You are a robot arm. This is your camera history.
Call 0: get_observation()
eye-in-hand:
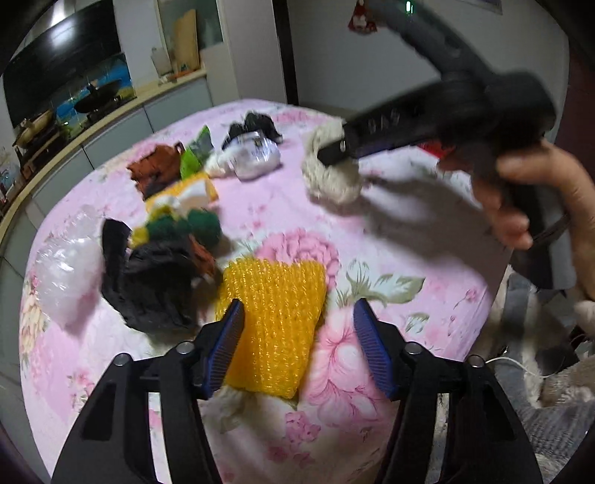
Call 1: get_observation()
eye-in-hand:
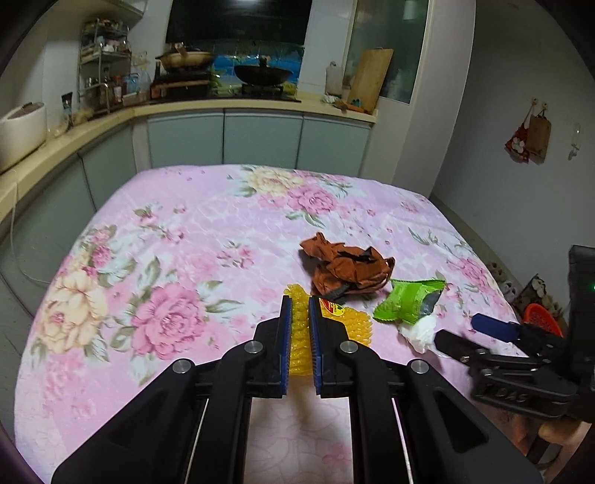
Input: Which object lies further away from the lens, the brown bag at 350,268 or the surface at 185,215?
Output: the surface at 185,215
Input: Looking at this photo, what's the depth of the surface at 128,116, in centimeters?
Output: ~64.1 cm
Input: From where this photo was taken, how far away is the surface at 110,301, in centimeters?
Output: ~16.9 cm
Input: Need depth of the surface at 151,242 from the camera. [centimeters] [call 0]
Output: ~11.9 cm
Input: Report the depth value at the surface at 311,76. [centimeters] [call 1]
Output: ~124.1 cm
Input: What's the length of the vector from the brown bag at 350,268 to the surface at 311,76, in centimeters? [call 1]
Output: ~157.2 cm
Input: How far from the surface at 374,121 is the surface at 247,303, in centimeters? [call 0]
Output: ~12.7 cm
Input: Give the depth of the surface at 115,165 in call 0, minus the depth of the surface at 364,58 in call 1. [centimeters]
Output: -61.0 cm
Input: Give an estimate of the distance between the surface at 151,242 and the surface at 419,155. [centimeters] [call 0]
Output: ~30.1 cm
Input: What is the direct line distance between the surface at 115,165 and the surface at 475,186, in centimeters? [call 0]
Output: ~55.9 cm
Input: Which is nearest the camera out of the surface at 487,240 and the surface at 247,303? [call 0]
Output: the surface at 247,303
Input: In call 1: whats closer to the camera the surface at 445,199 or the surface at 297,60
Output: the surface at 297,60
